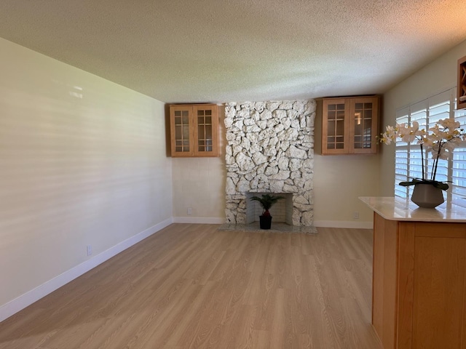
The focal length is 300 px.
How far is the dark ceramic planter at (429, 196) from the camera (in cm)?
206.4
